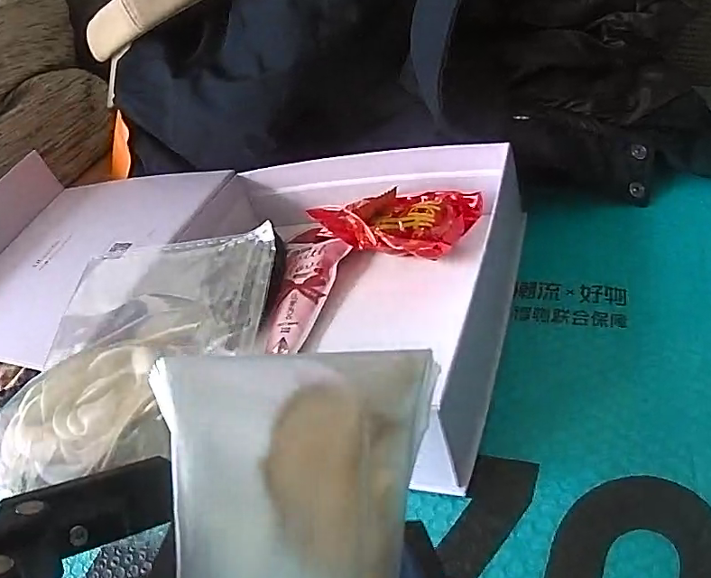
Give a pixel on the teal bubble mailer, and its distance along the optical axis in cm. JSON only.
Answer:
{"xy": [706, 395], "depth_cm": 23.3}

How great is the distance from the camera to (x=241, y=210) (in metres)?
0.450

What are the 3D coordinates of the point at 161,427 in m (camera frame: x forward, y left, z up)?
(0.143, 0.054, -0.037)

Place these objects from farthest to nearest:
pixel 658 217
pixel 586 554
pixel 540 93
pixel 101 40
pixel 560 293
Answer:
pixel 101 40, pixel 540 93, pixel 658 217, pixel 560 293, pixel 586 554

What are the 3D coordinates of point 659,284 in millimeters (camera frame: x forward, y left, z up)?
(297, -182, 9)

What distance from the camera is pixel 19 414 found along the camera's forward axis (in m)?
0.146

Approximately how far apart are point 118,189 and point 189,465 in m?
0.445

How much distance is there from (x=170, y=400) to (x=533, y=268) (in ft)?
0.917

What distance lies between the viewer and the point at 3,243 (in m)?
0.461

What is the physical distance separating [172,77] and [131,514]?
1.240ft

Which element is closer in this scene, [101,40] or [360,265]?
[360,265]

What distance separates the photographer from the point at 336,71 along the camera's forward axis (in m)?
0.390

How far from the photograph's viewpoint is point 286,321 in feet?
1.159

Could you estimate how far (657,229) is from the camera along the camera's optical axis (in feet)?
1.101

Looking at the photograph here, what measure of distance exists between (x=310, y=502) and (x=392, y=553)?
0.072 ft

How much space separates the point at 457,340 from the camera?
0.225 meters

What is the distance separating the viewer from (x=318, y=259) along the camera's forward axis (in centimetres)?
39.0

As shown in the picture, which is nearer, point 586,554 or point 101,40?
point 586,554
